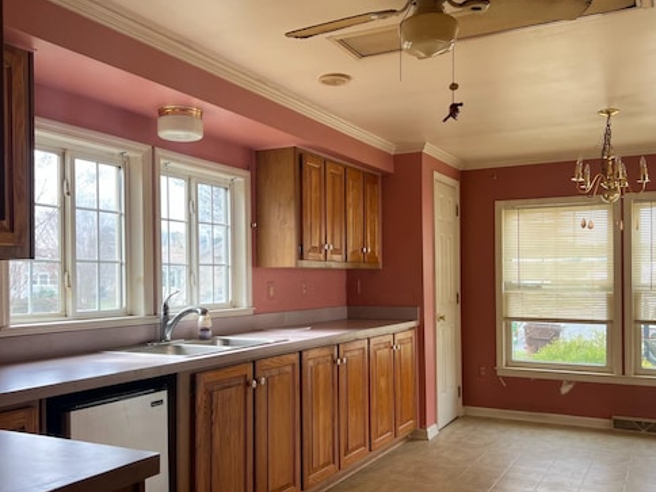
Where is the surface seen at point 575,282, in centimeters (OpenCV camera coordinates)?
(217, 32, 550)

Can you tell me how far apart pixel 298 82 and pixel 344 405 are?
1.96 metres

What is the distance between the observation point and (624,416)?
5220mm

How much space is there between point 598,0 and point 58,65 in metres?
2.13

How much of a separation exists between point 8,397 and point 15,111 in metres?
0.97

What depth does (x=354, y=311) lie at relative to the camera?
207 inches

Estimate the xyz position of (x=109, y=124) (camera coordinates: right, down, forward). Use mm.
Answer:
(-1076, -598, 3114)

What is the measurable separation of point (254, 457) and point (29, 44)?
2039 millimetres

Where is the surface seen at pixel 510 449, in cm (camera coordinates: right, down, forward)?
(137, 153, 465)

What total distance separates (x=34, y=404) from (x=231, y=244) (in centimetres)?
217

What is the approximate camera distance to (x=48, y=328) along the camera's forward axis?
2724 millimetres

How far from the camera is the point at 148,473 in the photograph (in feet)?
4.00

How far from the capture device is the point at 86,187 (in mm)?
3110

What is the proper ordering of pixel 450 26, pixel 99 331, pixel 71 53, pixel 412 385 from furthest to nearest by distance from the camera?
pixel 412 385
pixel 99 331
pixel 71 53
pixel 450 26

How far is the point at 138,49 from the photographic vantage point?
2.66m

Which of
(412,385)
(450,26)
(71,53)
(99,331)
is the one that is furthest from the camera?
(412,385)

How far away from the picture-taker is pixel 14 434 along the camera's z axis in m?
1.42

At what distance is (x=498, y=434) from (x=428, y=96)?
9.48 ft

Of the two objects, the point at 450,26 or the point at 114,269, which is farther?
the point at 114,269

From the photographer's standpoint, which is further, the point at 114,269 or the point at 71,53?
the point at 114,269

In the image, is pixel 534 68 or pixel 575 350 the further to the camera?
pixel 575 350

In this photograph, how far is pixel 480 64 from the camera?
3.20 meters

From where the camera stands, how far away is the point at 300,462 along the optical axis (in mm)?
3425
